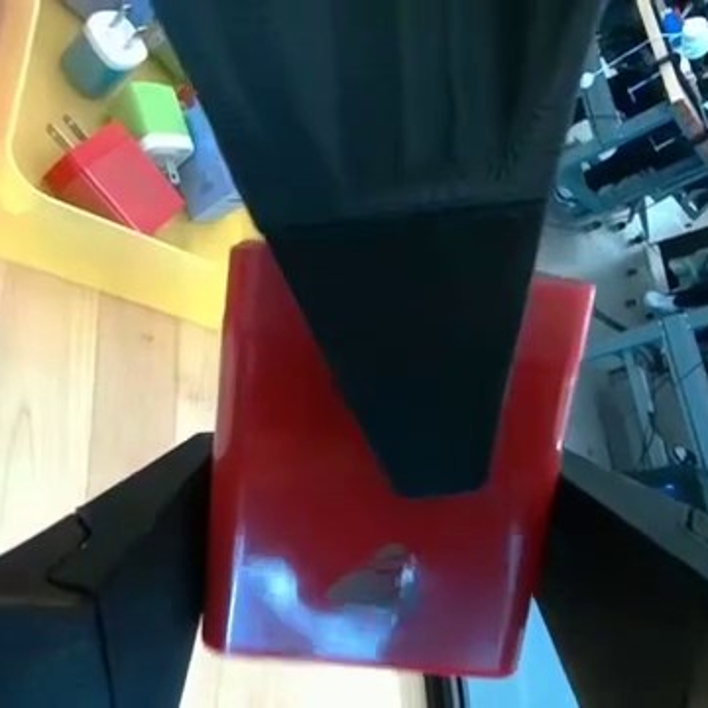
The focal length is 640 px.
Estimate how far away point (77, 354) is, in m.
0.305
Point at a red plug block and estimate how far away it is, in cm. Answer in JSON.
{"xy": [105, 177], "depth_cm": 31.3}
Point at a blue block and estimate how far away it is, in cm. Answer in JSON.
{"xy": [205, 187], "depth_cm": 36.8}
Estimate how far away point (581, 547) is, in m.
0.081
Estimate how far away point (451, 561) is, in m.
0.086
